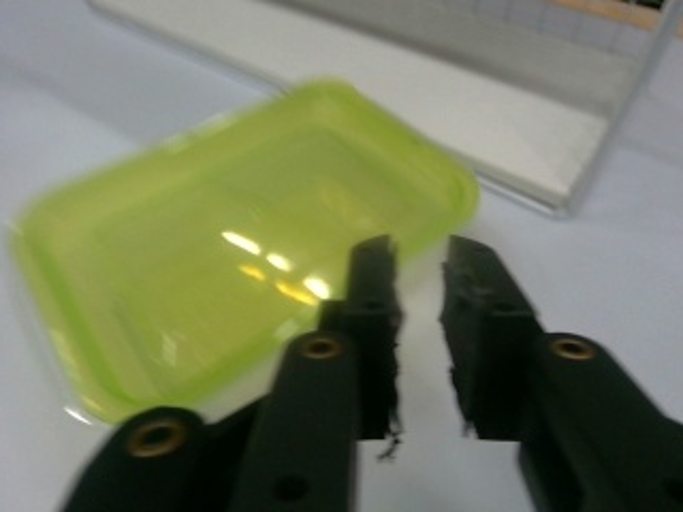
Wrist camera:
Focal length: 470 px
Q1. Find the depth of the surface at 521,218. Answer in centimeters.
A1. 23.3

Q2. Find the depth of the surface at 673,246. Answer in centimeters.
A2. 21.6

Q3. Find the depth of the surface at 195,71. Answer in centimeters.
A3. 33.3

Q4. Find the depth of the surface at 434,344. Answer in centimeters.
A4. 19.1

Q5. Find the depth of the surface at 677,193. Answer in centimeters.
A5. 23.8

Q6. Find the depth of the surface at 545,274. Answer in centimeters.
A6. 21.0

